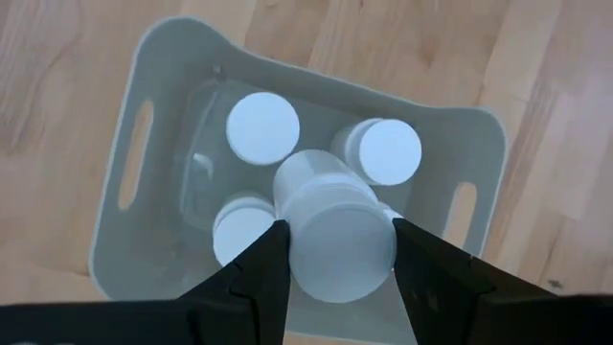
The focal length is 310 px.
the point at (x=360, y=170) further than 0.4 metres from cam Nope
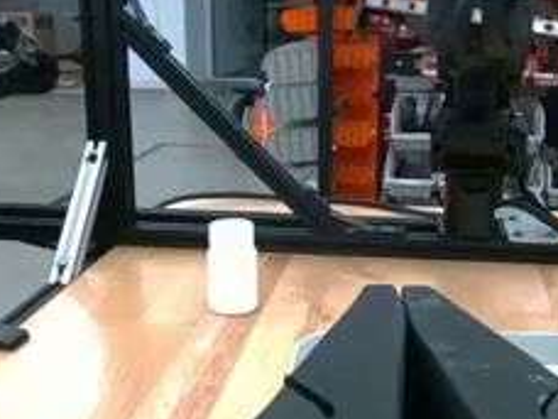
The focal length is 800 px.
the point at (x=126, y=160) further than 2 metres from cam Nope
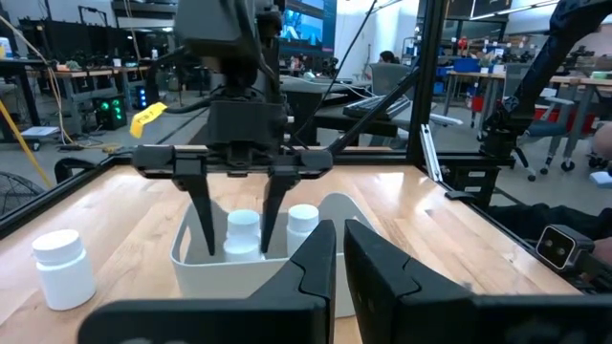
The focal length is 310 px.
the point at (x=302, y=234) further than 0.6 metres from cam Nope
